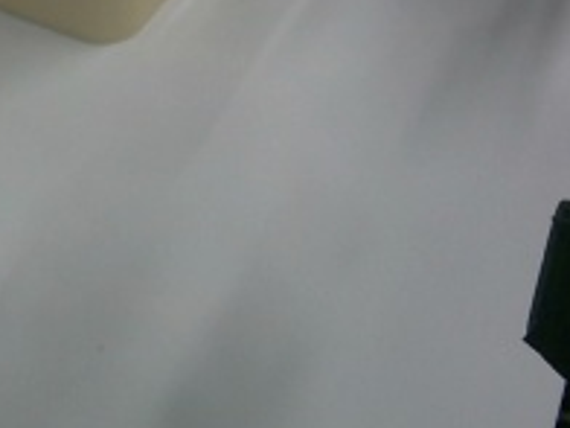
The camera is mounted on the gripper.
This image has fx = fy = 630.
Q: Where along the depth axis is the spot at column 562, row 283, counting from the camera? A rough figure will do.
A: Somewhere near 9 centimeters.
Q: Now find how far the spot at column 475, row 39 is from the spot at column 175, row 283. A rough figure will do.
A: Somewhere around 23 centimeters.
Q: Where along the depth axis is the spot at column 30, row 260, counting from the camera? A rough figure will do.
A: Looks like 28 centimeters.
